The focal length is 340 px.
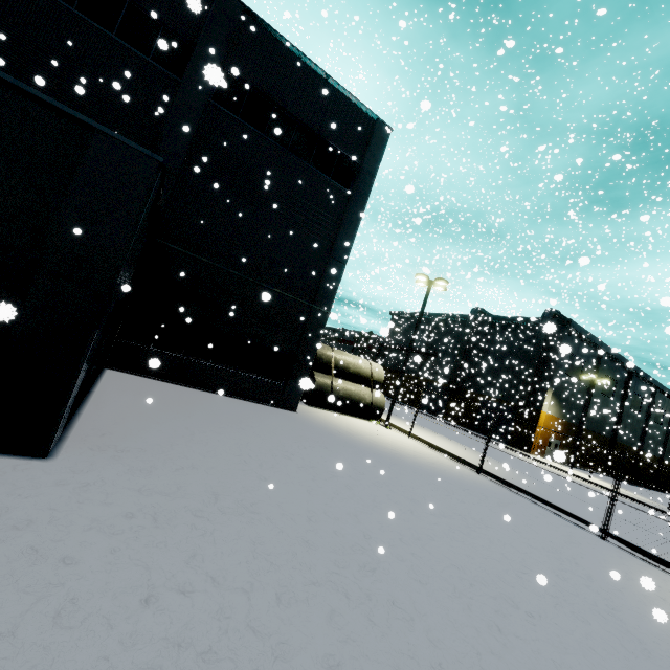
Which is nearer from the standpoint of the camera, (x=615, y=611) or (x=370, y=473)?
(x=615, y=611)

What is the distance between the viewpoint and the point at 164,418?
887cm

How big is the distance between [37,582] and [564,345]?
16.7 feet

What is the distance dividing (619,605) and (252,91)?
64.3 ft

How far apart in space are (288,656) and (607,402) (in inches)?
2253

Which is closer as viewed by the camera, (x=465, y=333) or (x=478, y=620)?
(x=478, y=620)

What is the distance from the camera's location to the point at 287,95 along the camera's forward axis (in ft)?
48.0

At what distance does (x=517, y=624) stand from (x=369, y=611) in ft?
8.39

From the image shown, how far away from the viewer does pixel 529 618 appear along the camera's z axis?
522cm

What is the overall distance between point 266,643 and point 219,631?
0.47 m

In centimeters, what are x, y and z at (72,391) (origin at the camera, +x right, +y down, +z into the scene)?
(-413, 88, 528)

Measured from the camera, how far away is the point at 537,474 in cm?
2391

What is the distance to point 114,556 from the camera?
3.70 metres

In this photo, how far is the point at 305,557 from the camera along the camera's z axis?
15.9 ft

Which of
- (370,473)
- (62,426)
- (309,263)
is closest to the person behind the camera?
(62,426)

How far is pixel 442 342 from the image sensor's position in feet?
173

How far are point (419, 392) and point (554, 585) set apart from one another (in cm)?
4788

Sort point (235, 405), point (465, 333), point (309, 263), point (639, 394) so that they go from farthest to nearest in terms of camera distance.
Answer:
point (639, 394) → point (465, 333) → point (309, 263) → point (235, 405)

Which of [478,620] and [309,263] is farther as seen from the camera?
[309,263]

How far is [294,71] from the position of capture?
14703 millimetres

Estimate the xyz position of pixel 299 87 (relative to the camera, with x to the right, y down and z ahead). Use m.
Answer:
(-1.56, -11.00, 14.88)

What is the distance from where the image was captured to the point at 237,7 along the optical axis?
13164 millimetres

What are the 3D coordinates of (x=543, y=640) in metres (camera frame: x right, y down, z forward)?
(2.98, 4.36, 4.79)
